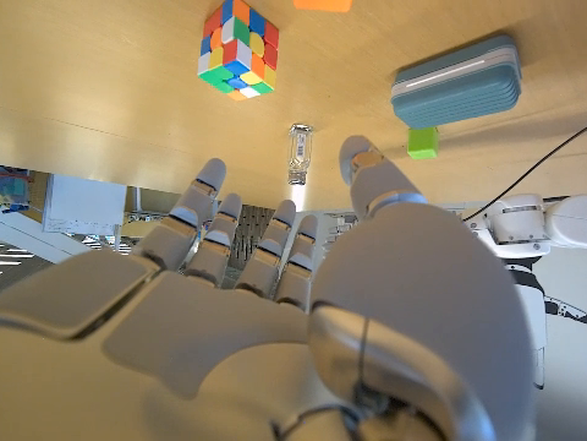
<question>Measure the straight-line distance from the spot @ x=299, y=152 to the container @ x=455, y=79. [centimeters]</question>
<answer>Approx. 26.7 centimetres.</answer>
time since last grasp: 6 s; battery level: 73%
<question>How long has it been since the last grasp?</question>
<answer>It has been 6 seconds since the last grasp.</answer>
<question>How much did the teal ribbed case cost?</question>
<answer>I can't tell the price of the case from a photo.</answer>
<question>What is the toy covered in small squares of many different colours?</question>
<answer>A Rubik's-style puzzle cube.</answer>
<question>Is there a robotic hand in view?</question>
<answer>Yes, there is.</answer>
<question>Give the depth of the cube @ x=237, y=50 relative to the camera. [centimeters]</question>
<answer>Approx. 24.6 centimetres.</answer>
